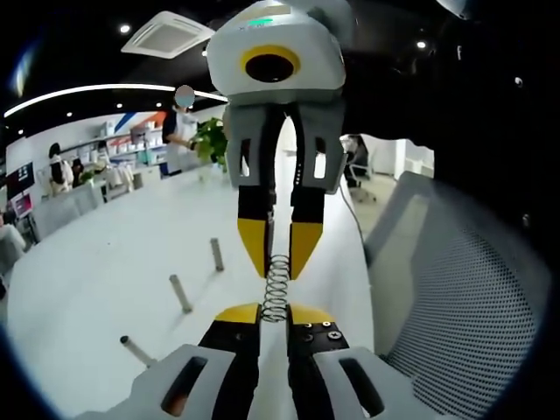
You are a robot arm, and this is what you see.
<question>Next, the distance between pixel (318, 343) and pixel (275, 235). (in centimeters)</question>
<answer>32.4 cm</answer>
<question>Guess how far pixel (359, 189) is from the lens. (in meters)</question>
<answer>3.543 m</answer>
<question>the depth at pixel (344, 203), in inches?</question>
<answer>22.1 in</answer>
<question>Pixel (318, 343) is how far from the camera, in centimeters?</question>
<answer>6.2 cm</answer>
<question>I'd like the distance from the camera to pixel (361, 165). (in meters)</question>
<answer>3.336 m</answer>
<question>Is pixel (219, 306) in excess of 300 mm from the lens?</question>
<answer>no</answer>
